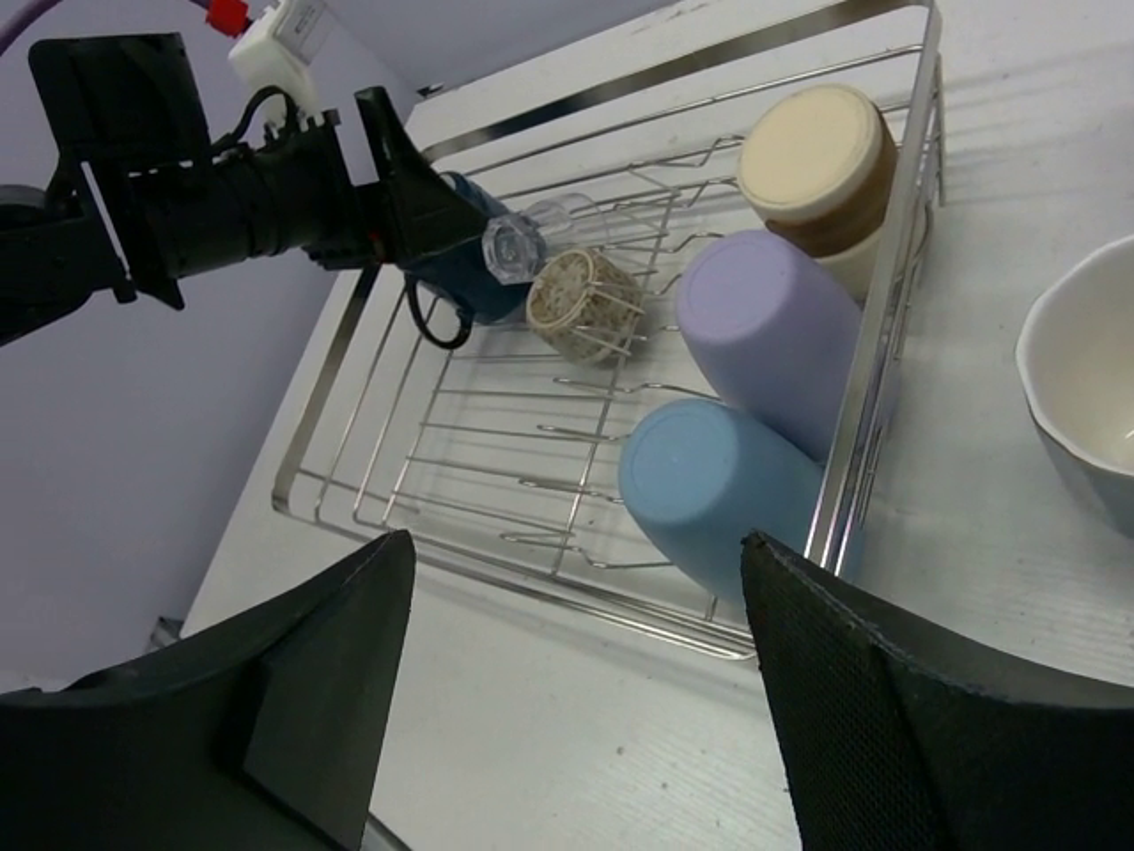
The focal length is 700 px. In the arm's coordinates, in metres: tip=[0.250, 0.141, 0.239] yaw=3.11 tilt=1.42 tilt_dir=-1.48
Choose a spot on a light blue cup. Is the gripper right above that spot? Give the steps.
Light blue cup: pixel (716, 481)
Where the gripper would land: (899, 672)
Offset right in the image ≈ -0.011 m
Offset up in the image ≈ 0.046 m
Image right, in the arm's axes = (cos(yaw), sin(yaw)) = (cos(3.11), sin(3.11)) = (-1.000, 0.032)
Image up, in the arm's axes = (-sin(yaw), cos(yaw)) = (-0.032, -1.000)
Move = offset right * image right + offset up * image up = -0.011 * (-1.000, 0.032) + 0.046 * (-0.032, -1.000) = (0.010, -0.046) m
Goal = tip + move = (0.250, 0.141) + (0.010, -0.046) = (0.260, 0.095) m
Distance to move = sqrt(0.010^2 + (-0.046)^2) = 0.047 m
Lined up (within 0.02 m)? 0.047 >= 0.02, so no
